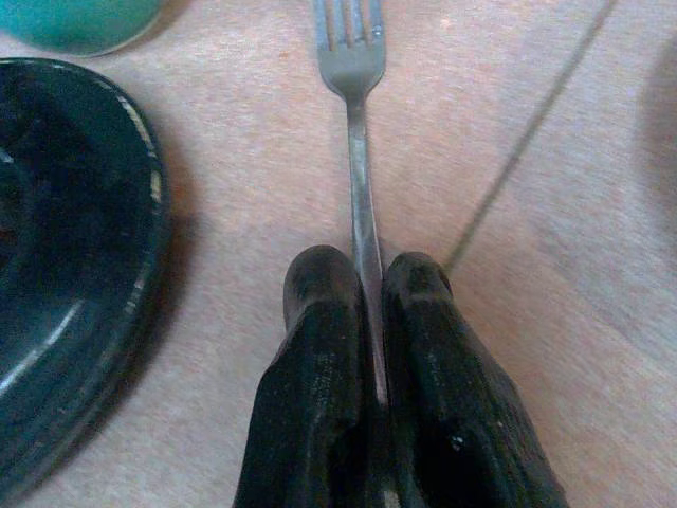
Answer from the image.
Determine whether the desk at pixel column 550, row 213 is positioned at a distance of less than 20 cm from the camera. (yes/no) yes
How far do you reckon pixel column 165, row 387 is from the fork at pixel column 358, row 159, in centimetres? They're about 7.9 cm apart.
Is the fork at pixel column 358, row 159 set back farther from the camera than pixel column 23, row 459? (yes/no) yes
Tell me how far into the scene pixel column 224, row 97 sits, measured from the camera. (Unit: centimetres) 14.1 cm from the camera.
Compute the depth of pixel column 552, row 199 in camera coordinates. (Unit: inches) The depth is 4.3 in.
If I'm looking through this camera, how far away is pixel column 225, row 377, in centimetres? Maybe 10.2 cm.
